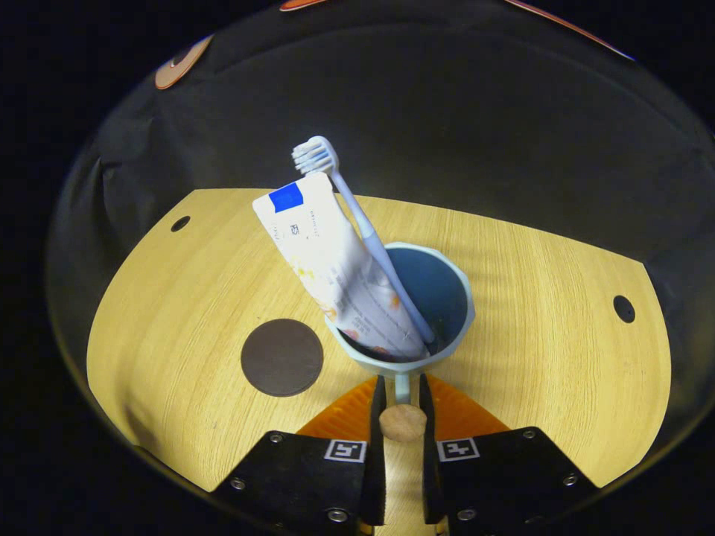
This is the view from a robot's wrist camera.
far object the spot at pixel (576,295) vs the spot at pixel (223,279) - The spot at pixel (223,279).
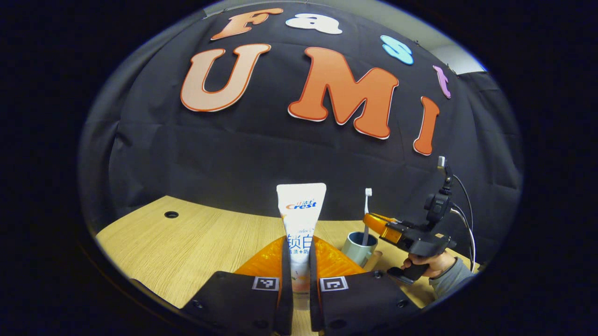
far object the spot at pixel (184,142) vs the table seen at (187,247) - The spot at pixel (184,142).
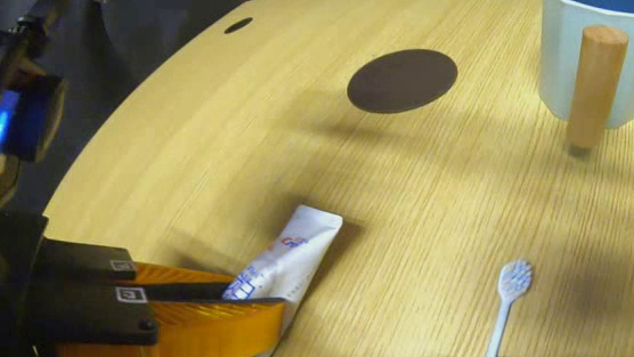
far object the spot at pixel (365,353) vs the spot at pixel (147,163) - The spot at pixel (147,163).
